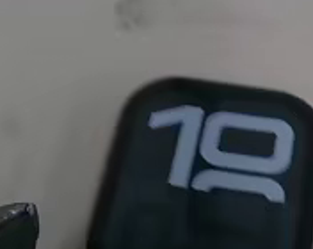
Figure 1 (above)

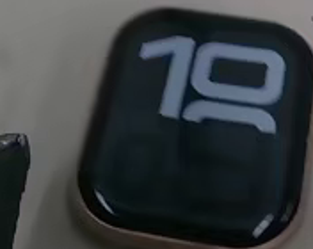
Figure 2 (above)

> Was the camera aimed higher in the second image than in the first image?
no
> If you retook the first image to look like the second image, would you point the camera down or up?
down
